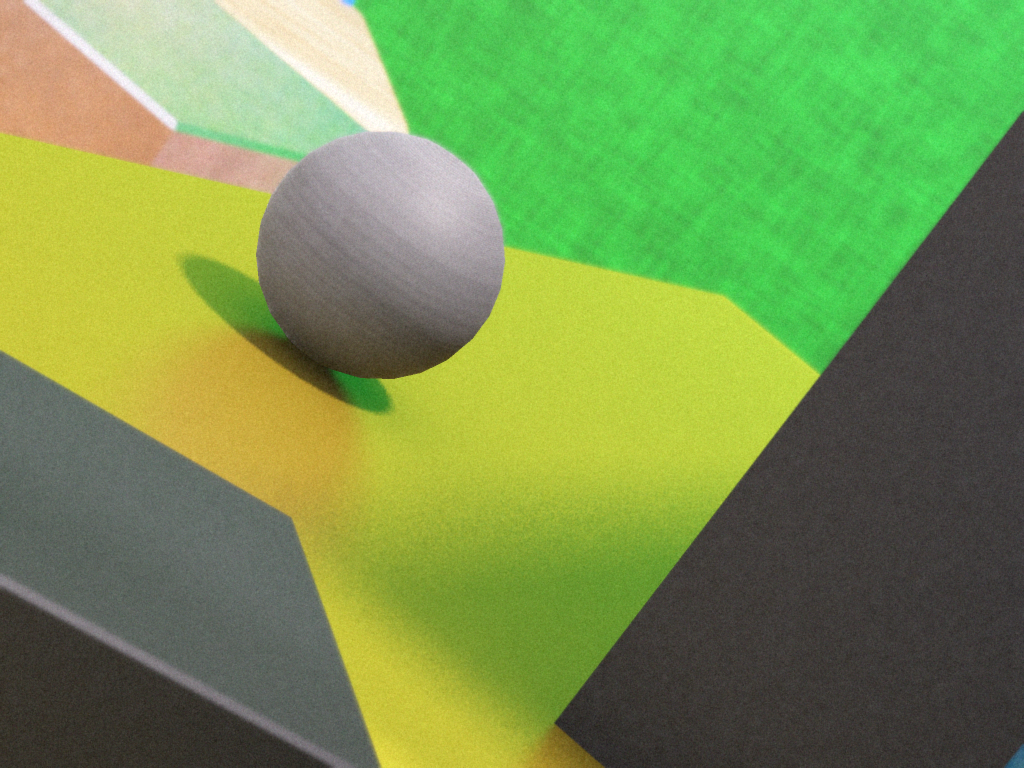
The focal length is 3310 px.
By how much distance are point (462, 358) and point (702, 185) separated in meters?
2.982

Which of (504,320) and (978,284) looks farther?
(504,320)

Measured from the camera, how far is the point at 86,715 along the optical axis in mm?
330

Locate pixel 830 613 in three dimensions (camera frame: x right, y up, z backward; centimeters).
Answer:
(4.5, -3.2, -46.8)

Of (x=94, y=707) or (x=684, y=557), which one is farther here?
(x=684, y=557)

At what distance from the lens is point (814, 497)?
0.469 metres

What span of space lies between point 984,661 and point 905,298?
2.04 inches

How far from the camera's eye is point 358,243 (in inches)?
21.67

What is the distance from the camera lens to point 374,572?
0.489m

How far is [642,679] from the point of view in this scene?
0.477 metres

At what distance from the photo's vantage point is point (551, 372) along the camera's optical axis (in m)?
0.691

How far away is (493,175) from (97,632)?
3.260 meters

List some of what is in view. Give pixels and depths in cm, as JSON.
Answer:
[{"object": "ball", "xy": [380, 254], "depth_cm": 55.0}]

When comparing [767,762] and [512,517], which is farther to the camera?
[512,517]

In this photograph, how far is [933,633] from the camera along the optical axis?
463 mm

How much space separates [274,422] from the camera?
1.719 feet

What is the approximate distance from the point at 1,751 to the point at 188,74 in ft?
5.099

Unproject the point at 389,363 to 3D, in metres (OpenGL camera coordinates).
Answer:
(-0.021, 0.003, -0.561)
